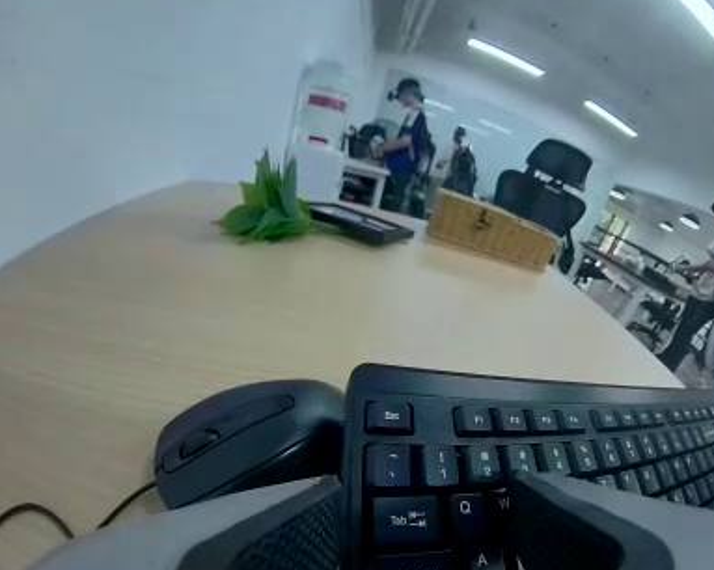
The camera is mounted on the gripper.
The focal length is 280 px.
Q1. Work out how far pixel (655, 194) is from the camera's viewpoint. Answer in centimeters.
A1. 355.3

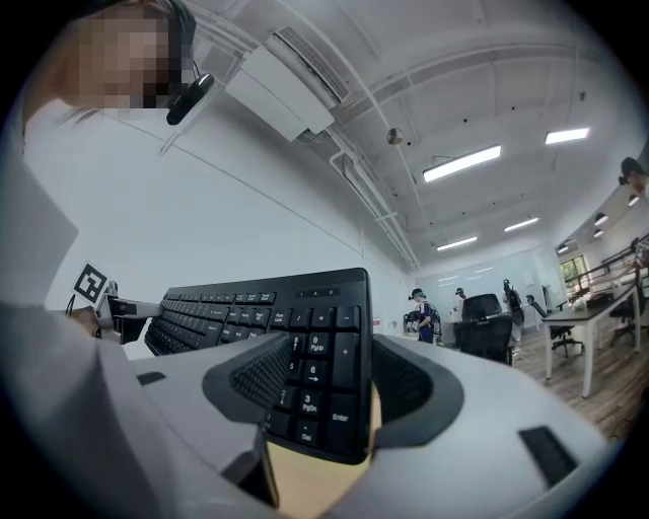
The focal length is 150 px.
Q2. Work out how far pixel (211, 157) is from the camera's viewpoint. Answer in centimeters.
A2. 83.8

